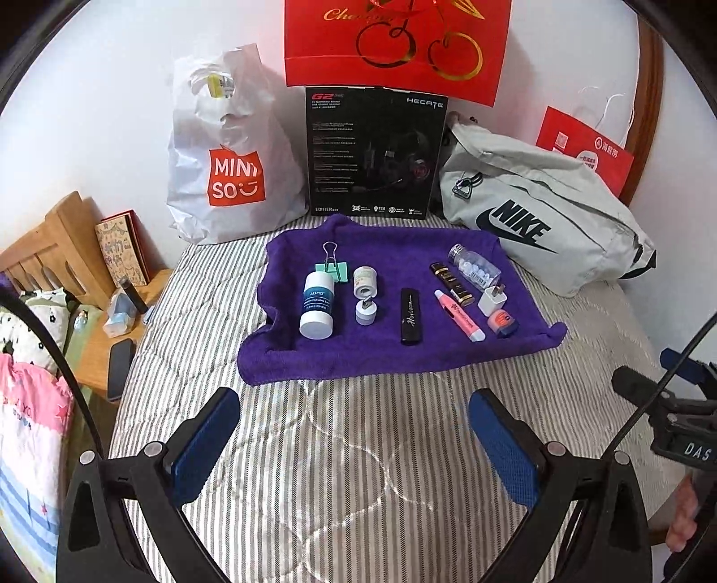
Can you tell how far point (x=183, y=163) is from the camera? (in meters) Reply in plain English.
Point (x=183, y=163) sits 0.304 m from the camera.
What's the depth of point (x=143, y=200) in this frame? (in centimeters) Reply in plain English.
The distance from the camera to point (x=143, y=200) is 48.8 cm.
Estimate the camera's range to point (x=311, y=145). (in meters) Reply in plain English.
The camera sees point (x=311, y=145) at a depth of 0.362 m.
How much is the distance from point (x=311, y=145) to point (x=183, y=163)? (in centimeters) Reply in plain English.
The direct distance between point (x=311, y=145) and point (x=183, y=163) works out to 19.7 cm.
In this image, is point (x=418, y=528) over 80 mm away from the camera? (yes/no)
yes
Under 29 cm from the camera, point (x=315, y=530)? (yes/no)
yes
